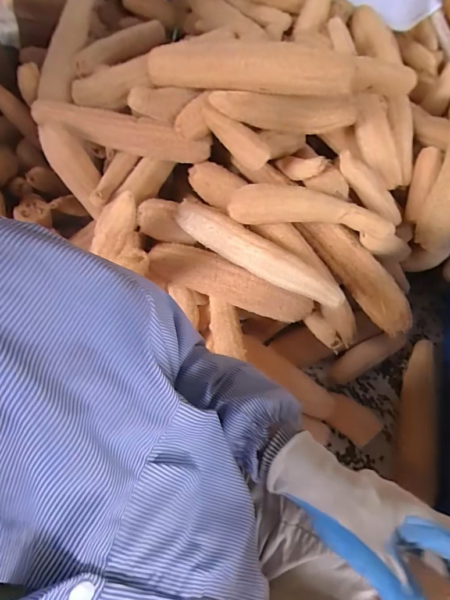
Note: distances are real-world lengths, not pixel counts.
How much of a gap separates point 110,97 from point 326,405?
0.879 m

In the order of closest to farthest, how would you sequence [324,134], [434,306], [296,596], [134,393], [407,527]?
1. [134,393]
2. [407,527]
3. [296,596]
4. [324,134]
5. [434,306]

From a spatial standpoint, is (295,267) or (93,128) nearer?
(295,267)

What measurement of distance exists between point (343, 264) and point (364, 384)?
0.363 metres

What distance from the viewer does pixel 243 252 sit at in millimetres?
758

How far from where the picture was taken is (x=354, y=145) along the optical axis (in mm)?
941

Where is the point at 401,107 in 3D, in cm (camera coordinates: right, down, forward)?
(43.7, -47.7, 92.5)

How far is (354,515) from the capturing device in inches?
11.07

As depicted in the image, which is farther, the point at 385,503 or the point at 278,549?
the point at 278,549

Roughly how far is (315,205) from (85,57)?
30.42 inches

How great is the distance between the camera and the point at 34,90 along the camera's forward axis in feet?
3.333

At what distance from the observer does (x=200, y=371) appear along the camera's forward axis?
0.395 metres

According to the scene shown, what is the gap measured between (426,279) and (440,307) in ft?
0.311

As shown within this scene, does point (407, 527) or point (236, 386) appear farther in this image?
point (236, 386)

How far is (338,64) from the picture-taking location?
668 millimetres

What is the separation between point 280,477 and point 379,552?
86 mm

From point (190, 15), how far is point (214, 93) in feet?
2.429

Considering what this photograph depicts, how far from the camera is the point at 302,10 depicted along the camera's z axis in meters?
1.075

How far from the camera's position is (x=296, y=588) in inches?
16.42

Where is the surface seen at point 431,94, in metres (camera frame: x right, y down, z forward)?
(0.712, -0.708, 1.288)

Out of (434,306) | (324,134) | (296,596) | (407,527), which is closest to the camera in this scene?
(407,527)

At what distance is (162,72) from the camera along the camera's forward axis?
0.810 meters

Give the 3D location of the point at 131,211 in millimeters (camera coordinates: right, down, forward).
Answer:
(-171, -163, 687)
